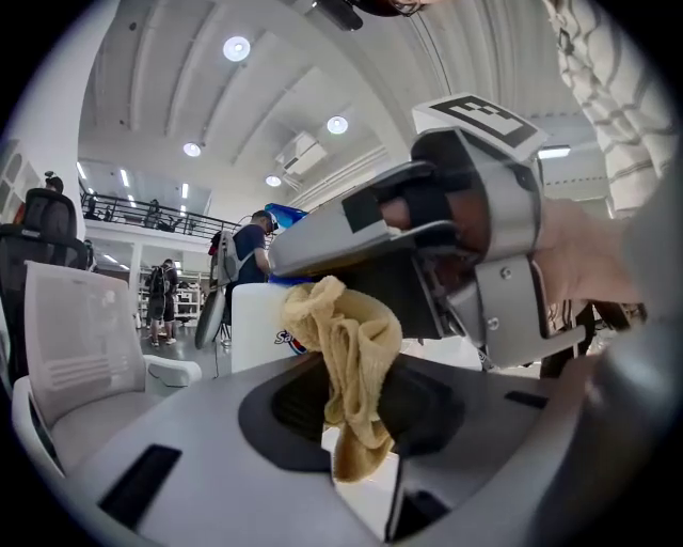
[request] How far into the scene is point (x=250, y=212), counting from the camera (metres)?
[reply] 5.520 metres from the camera.
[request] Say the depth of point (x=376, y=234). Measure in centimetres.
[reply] Depth: 8.1 centimetres.
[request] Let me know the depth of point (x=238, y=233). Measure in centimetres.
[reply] The camera is 111.9 centimetres from point (x=238, y=233).
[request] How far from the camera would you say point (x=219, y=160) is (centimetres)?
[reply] It's roughly 420.1 centimetres from the lens.
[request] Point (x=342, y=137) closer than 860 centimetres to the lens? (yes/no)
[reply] yes
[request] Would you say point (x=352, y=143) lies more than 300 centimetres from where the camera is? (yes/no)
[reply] yes
